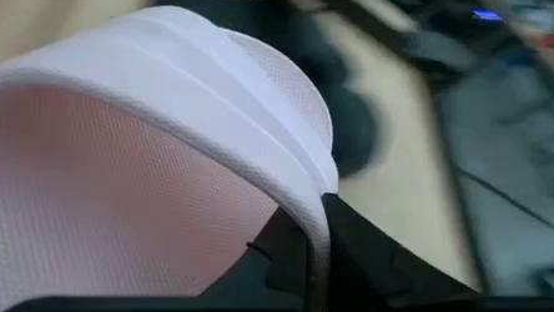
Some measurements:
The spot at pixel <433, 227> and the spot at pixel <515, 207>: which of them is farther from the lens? The spot at pixel <515, 207>.
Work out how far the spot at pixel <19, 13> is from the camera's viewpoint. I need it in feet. 1.0 ft.
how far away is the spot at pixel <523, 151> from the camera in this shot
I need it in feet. 11.5 ft.
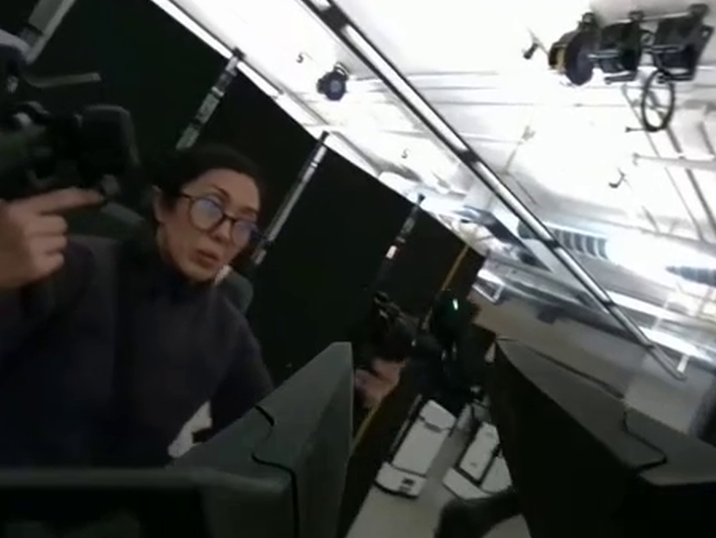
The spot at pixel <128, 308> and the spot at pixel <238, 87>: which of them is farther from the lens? The spot at pixel <238, 87>.
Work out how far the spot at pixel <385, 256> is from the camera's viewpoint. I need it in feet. 7.8 ft.
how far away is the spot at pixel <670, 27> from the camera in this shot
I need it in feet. 6.1 ft.
